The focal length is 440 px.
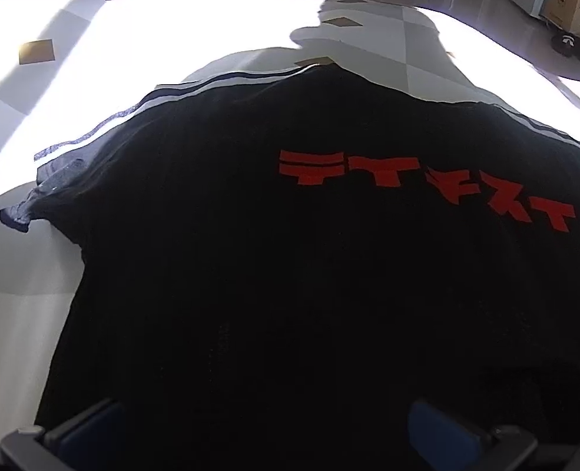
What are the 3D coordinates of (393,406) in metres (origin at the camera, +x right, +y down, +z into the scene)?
(0.047, 0.075, 0.182)

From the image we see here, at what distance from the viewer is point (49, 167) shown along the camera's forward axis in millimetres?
326

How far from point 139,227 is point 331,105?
0.551 ft

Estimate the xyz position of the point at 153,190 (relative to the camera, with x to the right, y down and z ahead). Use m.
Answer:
(-0.084, -0.029, 0.263)

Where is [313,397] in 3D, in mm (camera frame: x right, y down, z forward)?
(11, 70, 183)

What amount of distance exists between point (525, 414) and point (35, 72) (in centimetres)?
53.1

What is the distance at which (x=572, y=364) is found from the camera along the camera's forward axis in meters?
0.198

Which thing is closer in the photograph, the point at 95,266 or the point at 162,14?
the point at 95,266

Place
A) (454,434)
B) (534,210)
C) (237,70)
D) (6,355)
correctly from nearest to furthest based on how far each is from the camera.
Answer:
(454,434)
(6,355)
(534,210)
(237,70)

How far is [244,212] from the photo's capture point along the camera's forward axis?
252 millimetres

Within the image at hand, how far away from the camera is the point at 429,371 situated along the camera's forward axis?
19.3 centimetres

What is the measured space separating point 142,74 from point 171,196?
0.811ft

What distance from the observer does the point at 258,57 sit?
0.446 m

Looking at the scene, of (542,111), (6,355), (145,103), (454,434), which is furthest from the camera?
(542,111)

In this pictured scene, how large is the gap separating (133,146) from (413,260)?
204 mm

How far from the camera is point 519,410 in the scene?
18.2 cm

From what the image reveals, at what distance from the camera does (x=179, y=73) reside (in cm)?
43.8

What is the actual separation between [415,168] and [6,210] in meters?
0.298

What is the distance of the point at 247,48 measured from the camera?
18.83 inches

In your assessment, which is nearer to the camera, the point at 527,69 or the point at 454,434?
the point at 454,434

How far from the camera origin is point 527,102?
0.502 metres

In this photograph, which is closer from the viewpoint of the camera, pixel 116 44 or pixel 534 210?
pixel 534 210

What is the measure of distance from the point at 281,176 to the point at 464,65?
399 millimetres
